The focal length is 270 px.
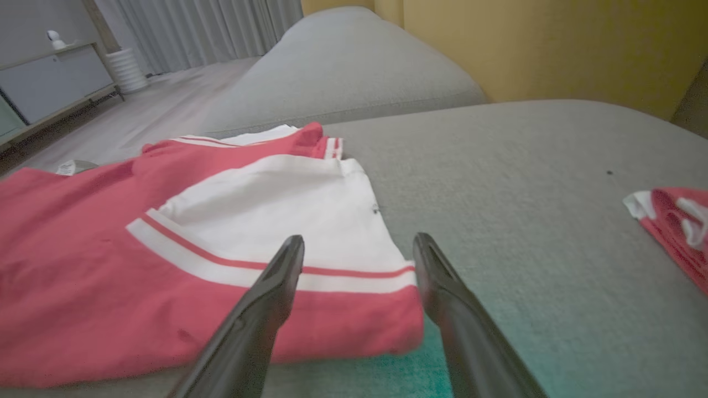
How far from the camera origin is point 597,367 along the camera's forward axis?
101mm

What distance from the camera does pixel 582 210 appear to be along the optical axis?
15.9 centimetres

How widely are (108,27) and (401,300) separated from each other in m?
3.657

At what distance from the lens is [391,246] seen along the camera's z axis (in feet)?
0.470

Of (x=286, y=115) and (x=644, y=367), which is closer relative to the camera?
(x=644, y=367)

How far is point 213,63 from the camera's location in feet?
10.018

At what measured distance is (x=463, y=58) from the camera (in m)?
0.618

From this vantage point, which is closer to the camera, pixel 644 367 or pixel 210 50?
pixel 644 367

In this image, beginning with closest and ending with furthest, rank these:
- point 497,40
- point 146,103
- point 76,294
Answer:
1. point 76,294
2. point 497,40
3. point 146,103

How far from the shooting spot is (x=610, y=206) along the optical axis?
6.29 inches

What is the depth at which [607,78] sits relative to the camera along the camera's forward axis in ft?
1.312

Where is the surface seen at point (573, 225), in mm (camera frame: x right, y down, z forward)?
(123, 2, 152)

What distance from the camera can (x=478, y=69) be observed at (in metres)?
0.552

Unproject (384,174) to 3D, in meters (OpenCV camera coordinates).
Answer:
(0.022, -0.035, 0.207)

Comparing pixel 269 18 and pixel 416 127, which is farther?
pixel 269 18

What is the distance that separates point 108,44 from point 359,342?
3.622 m

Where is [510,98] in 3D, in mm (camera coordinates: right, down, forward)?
(272, -216, 471)

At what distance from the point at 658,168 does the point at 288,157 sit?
10.37 inches

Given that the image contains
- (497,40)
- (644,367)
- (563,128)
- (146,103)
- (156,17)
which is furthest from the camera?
(156,17)

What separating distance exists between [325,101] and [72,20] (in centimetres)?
324.5

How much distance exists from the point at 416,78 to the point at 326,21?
1134 millimetres

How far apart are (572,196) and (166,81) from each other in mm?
3563

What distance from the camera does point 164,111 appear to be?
185.3 cm
